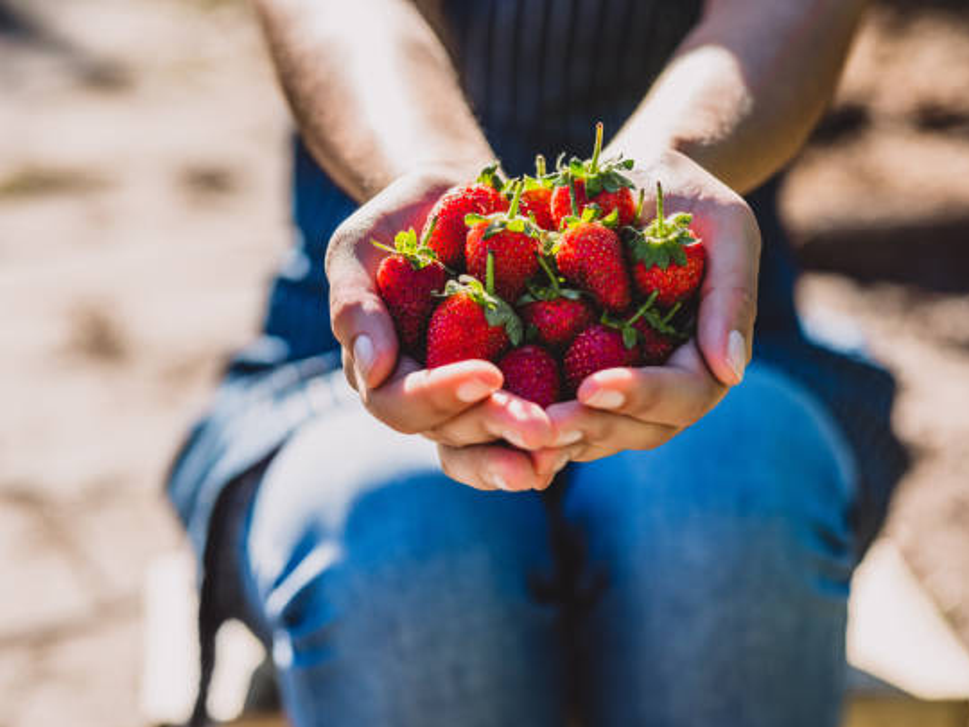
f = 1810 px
Depth of the pile of strawberries at 546,275 from the viewer?
Options: 35.2 centimeters | 9.5 centimeters | 67.5 centimeters | 18.3 centimeters
Answer: 67.5 centimeters
Guess how far point 576,2 is from the lens.
Options: 127.9 centimeters | 203.0 centimeters | 80.5 centimeters
Answer: 80.5 centimeters
Does the strawberry at 410,284 sit beyond the 38 centimeters mark from the camera?
Options: No | Yes
Answer: Yes
Give the 3D distance separating the strawberry at 410,284 and point 544,595.
Options: 23.3 centimeters | 14.3 centimeters
Answer: 14.3 centimeters
